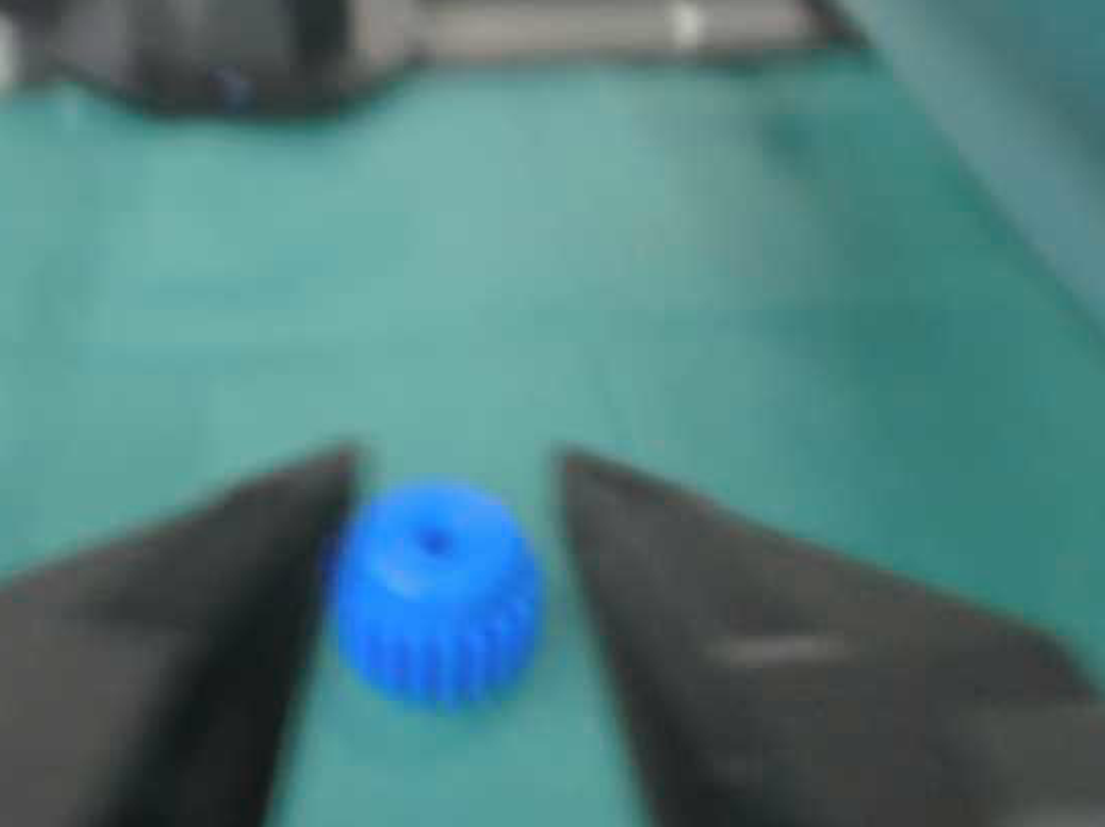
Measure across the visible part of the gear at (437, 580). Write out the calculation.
Physical span: about 7.0 cm
Opposite edges: (437, 481), (437, 705)
Span in pixels = 705 - 481 = 224 px
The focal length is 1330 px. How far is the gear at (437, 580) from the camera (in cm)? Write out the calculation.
Distance = focal length * physical span / span in pixels = 1330 * 7.0 / 224 = 41.6 cm
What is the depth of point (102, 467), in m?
0.496
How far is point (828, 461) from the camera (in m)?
0.504
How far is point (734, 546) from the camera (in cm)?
11.4
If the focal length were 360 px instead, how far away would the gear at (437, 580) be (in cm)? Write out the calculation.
Distance = focal length * physical span / span in pixels = 360 * 7.0 / 224 = 11.2 cm
